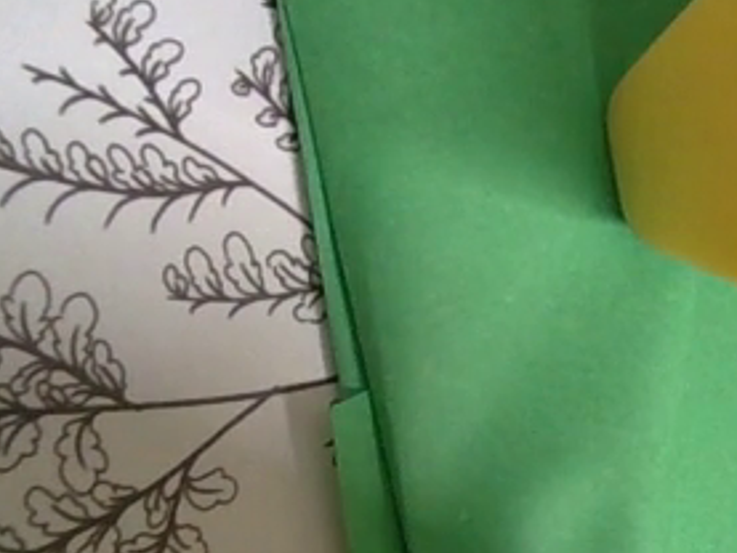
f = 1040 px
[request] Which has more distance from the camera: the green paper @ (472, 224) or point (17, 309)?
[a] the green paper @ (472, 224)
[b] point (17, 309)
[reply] [a] the green paper @ (472, 224)
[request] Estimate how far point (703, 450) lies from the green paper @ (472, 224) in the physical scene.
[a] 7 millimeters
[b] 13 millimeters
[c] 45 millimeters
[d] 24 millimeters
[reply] [c] 45 millimeters
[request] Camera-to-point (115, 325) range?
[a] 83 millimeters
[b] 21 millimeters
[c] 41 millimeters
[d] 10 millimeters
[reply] [a] 83 millimeters
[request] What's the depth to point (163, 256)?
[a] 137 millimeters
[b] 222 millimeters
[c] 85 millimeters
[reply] [c] 85 millimeters
